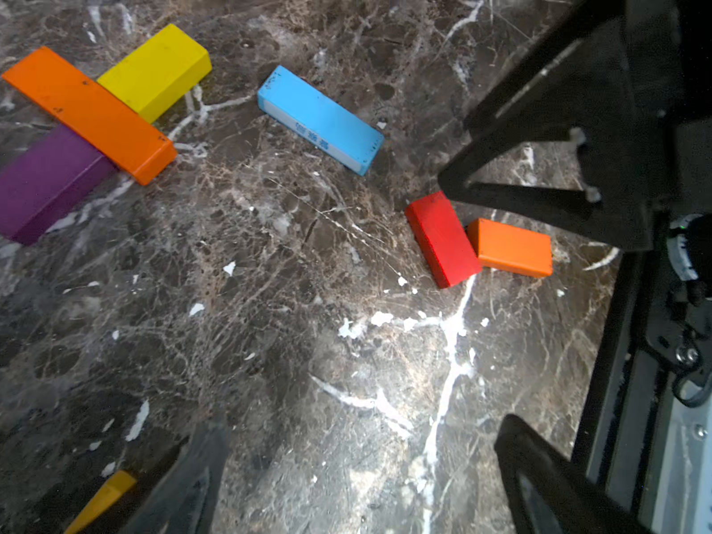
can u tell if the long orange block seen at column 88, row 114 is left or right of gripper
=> Left, I think.
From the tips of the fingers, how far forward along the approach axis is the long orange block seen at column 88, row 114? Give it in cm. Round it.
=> I'd say 13cm.
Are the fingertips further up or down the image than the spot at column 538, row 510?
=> In the image, the fingertips appear further up.
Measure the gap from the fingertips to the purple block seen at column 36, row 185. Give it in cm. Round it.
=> Close to 20cm.
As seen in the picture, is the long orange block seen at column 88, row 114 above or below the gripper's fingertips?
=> In the picture, the long orange block seen at column 88, row 114 is above the gripper's fingertips.
